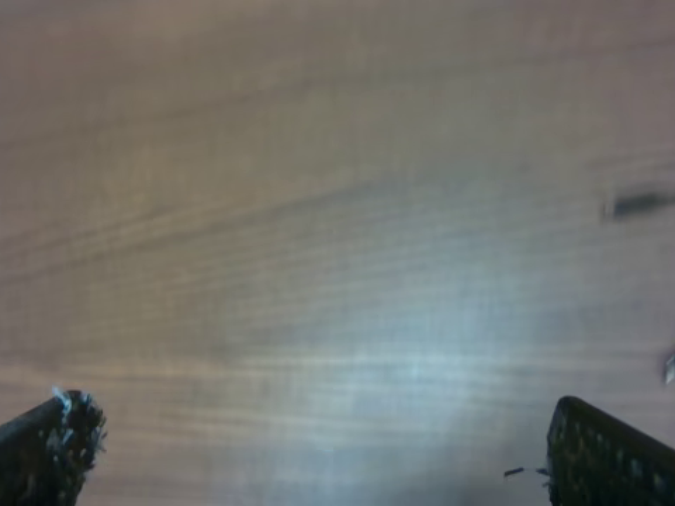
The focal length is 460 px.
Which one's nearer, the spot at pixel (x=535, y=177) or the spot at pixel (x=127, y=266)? the spot at pixel (x=535, y=177)
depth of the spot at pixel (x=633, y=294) around 0.263 meters
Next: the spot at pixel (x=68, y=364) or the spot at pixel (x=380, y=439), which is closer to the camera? the spot at pixel (x=380, y=439)
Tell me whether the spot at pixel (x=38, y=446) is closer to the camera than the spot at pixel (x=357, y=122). yes
